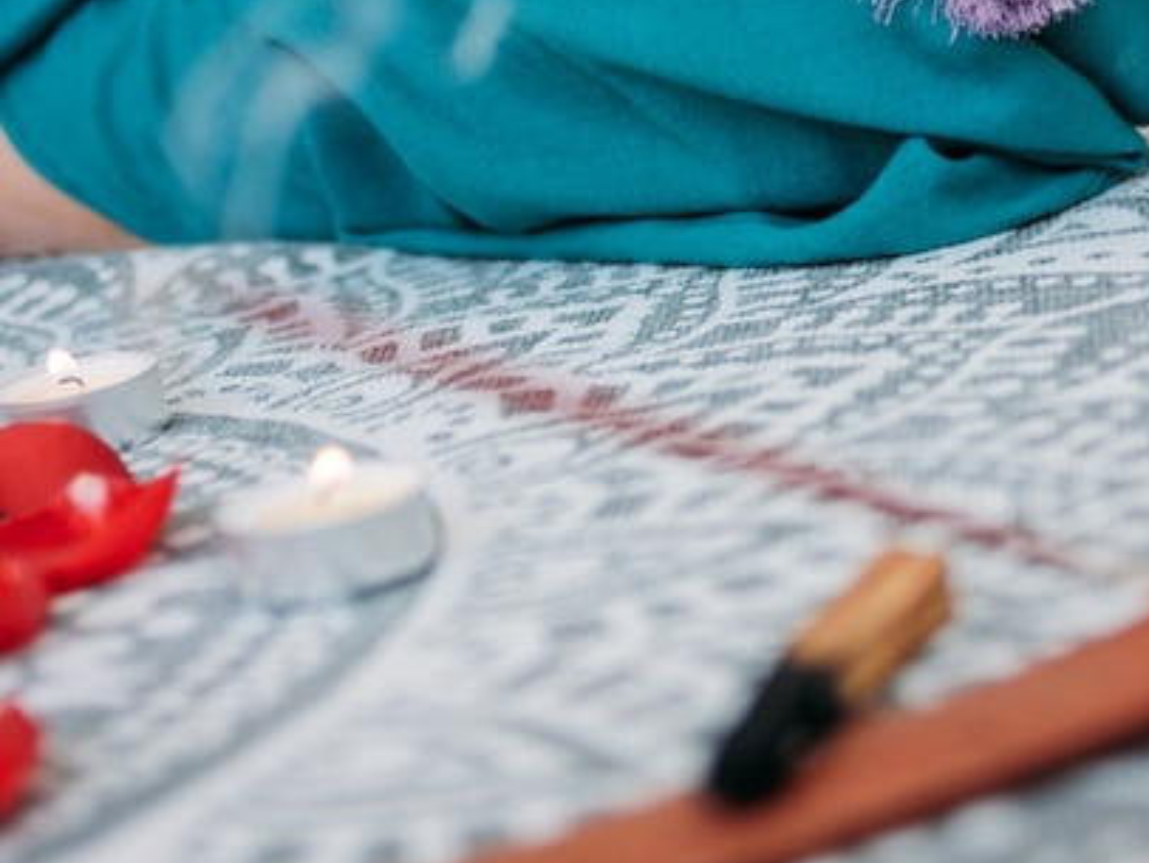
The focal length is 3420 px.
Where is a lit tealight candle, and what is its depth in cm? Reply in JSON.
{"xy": [332, 530], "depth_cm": 63.0}
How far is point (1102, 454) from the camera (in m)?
0.648
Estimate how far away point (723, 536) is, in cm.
63.8
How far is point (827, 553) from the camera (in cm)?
62.4
